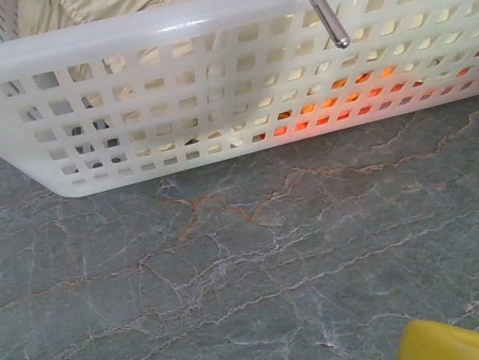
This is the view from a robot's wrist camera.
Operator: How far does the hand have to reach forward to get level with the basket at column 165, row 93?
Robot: Approximately 76 mm
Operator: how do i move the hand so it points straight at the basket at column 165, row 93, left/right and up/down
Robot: 9 mm left, 38 mm up
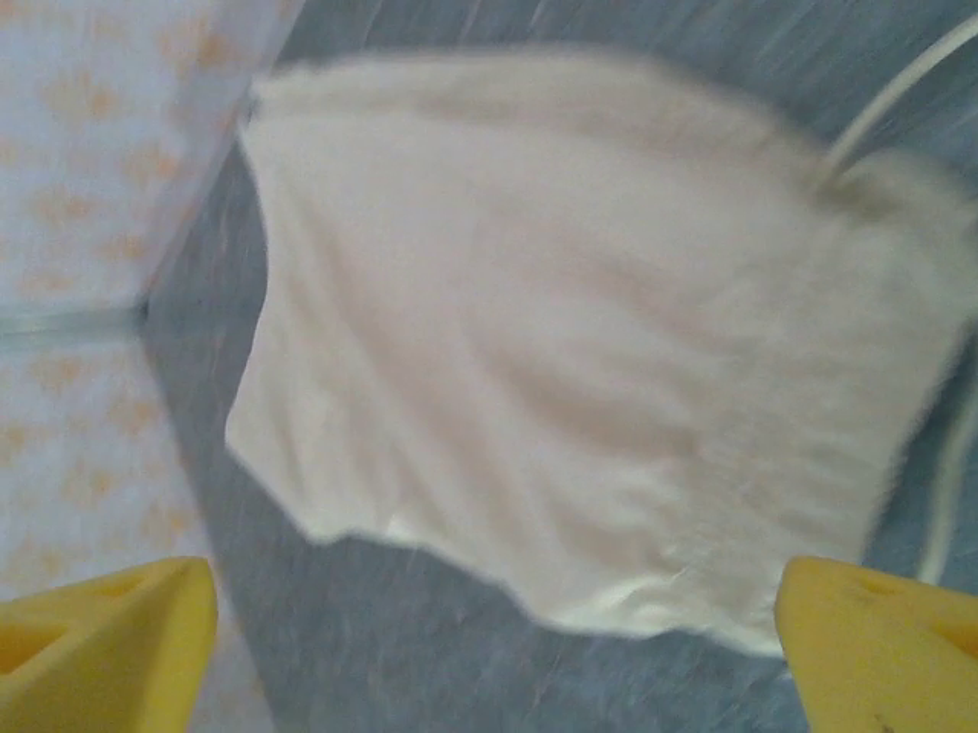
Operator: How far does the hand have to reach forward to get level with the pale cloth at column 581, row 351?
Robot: Approximately 147 mm
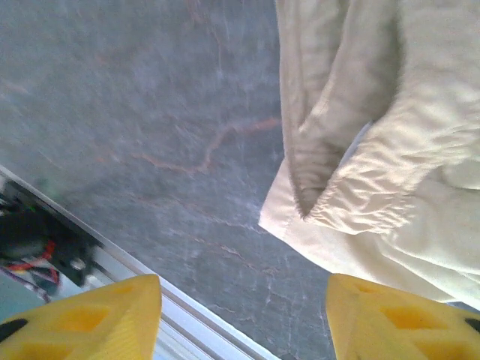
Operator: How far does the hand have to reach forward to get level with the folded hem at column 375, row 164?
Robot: Approximately 46 mm
